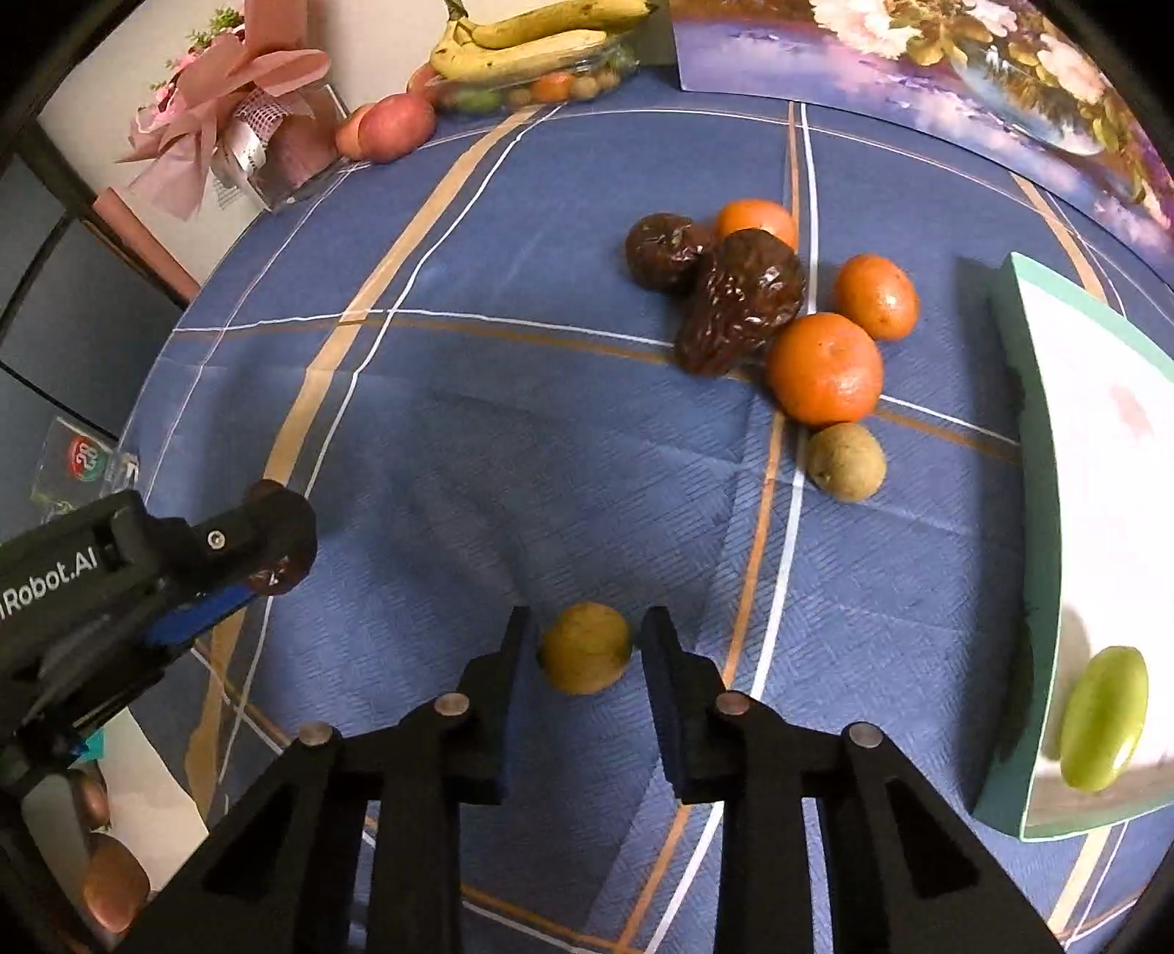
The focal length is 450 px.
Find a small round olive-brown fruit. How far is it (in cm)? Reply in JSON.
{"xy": [585, 654], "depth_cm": 11.6}
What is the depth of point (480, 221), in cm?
22.3
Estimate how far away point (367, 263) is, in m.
0.241
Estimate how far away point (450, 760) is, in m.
0.066
